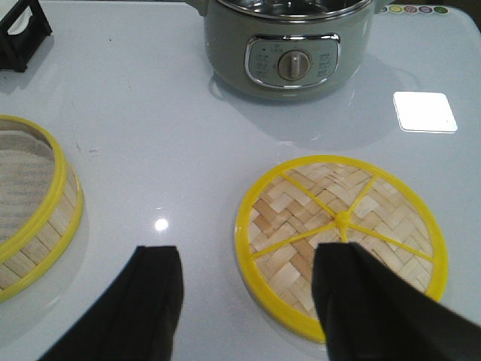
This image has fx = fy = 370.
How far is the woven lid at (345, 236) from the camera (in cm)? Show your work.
Real size ≈ 21.9 cm
Opposite edges: (243, 274), (426, 207)
Size in the image = √((426 − 243)² + (274 − 207)²) = 195 px
Depth = focal length × real size ÷ size in the image = 370 × 21.9 ÷ 195 = 41.6 cm
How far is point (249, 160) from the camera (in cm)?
49.0
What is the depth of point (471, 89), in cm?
57.1
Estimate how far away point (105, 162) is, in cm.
48.9
